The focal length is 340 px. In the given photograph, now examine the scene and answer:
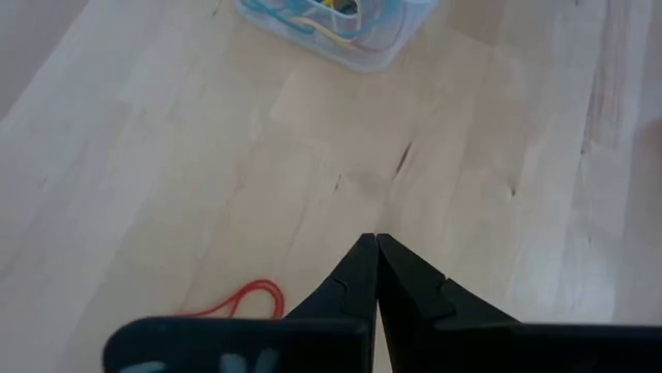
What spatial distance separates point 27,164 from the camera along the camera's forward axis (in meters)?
0.195

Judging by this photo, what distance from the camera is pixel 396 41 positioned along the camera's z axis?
25.8 cm

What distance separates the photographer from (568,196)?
257 millimetres

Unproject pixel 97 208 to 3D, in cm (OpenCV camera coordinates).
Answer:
(-14.0, 1.1, 19.7)

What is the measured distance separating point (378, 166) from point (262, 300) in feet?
0.380

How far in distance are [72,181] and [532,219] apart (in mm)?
307

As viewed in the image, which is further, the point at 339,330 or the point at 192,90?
the point at 192,90

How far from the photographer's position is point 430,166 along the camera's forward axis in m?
0.241

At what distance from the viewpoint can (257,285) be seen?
0.665 ft

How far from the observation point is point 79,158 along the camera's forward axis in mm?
201

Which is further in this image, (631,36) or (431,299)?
(631,36)

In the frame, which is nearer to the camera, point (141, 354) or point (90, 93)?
point (141, 354)

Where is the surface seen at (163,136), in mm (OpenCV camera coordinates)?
(-109, -34, 212)

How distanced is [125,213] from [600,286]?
0.330m

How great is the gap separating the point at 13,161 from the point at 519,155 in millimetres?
336

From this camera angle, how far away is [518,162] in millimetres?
255

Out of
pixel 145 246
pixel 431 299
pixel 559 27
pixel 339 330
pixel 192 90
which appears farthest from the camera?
pixel 559 27

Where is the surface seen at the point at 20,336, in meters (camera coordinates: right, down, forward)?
(-0.167, 0.077, 0.176)

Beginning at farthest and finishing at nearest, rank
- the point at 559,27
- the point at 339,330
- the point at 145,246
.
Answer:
the point at 559,27 → the point at 145,246 → the point at 339,330

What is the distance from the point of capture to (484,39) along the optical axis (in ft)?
0.903

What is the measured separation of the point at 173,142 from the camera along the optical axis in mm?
213

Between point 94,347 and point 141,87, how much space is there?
15.7cm
